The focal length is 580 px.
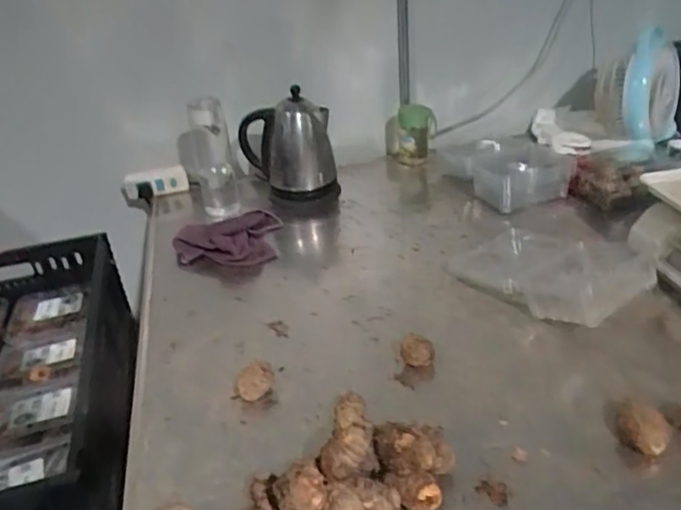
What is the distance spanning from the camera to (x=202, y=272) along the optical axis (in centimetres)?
103.2

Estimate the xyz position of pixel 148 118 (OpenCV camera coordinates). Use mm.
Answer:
(-405, -288, 1222)

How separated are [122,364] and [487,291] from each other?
0.66 m

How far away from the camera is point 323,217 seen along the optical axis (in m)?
1.15

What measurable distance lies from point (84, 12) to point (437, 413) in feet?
3.48

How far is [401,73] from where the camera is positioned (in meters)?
1.19

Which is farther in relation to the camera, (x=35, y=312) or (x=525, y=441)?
(x=35, y=312)

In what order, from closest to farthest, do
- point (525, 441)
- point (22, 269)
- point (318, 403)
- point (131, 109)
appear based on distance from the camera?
point (525, 441), point (318, 403), point (22, 269), point (131, 109)

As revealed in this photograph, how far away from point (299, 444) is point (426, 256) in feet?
1.44

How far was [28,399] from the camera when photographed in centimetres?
84.1

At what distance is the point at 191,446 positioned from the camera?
68.9 cm

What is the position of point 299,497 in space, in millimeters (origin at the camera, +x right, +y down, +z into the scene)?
(-37, 220, 526)

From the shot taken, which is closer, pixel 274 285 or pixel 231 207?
pixel 274 285

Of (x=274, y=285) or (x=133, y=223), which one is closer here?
(x=274, y=285)

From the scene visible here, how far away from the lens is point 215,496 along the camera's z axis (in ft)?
2.06

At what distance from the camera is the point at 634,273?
2.684 ft

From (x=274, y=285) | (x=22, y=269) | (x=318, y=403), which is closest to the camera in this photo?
(x=318, y=403)

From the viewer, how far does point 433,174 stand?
126.7cm

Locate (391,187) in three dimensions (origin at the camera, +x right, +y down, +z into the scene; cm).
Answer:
(11.5, -15.1, 130.3)

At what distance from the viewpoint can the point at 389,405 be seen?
73.0 cm

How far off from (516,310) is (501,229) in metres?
0.22

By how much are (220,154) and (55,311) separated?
1.376 ft

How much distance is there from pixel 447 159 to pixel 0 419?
94.0 centimetres
